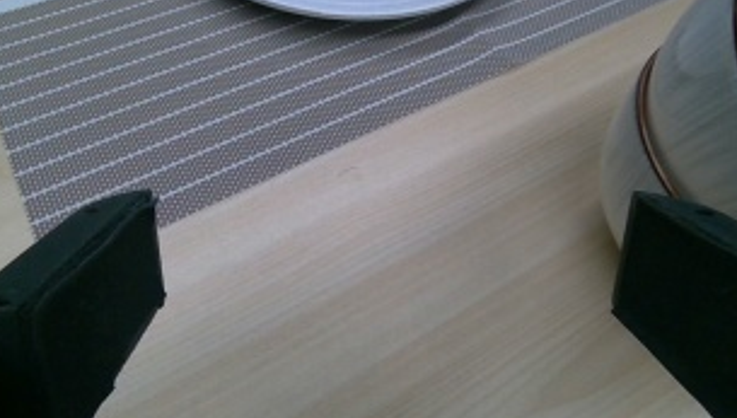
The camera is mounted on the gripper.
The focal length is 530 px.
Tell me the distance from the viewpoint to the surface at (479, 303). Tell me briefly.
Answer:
Looks like 196 mm.
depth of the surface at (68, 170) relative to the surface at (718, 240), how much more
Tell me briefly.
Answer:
The surface at (68, 170) sits 130 mm further back.
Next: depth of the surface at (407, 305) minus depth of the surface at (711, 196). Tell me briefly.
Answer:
Looks like 52 mm.
